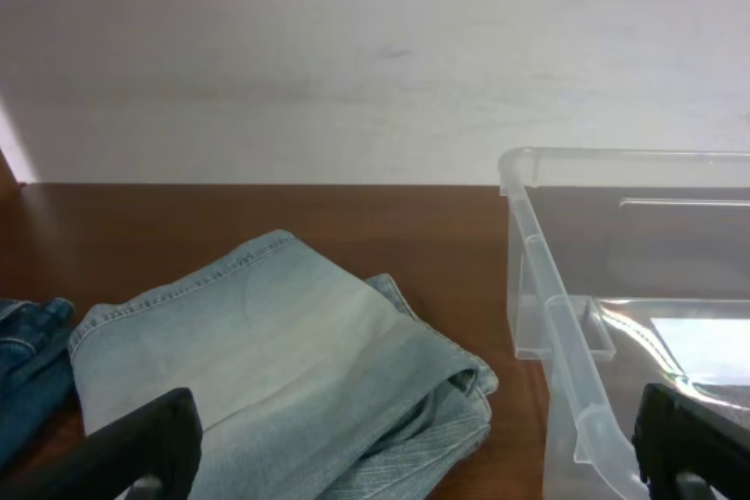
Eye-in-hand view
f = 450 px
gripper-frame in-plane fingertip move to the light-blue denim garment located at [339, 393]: left 1.9 in, then down 4.7 in
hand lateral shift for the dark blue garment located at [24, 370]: left 9.8 in
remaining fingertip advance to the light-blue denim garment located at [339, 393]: 5.1 in
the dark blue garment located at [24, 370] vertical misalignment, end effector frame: down 4.6 in
